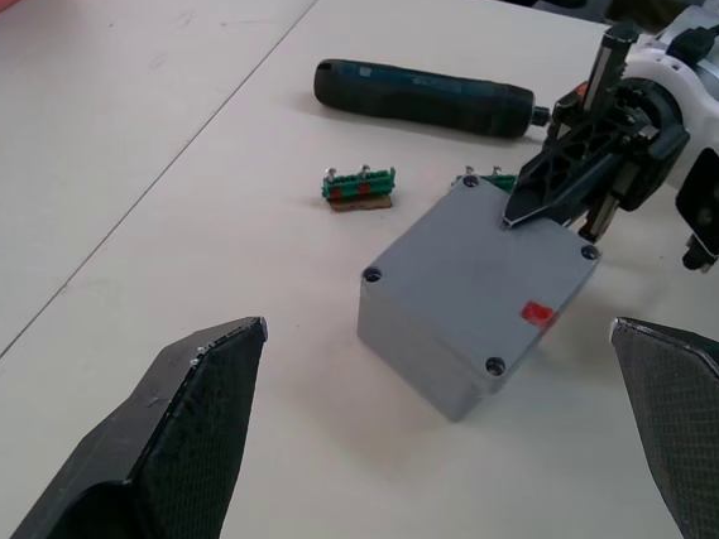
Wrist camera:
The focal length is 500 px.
true width of the box ... 0.071 metres
